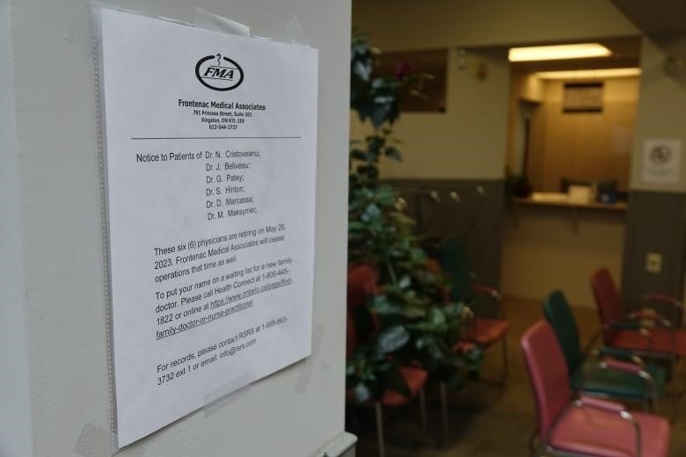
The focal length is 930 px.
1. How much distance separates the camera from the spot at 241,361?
about 71.2 cm
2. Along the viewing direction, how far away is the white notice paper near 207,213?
about 68.7 cm
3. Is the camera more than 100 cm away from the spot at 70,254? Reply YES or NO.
NO
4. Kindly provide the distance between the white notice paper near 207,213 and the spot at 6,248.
about 14.1 cm
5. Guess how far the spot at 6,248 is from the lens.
about 63.7 cm
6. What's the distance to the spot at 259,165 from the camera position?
about 70.9 cm
